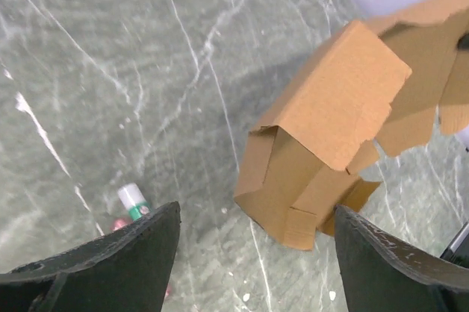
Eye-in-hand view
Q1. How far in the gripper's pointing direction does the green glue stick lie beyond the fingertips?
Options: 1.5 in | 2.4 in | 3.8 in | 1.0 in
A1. 3.8 in

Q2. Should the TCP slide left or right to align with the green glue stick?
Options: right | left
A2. left

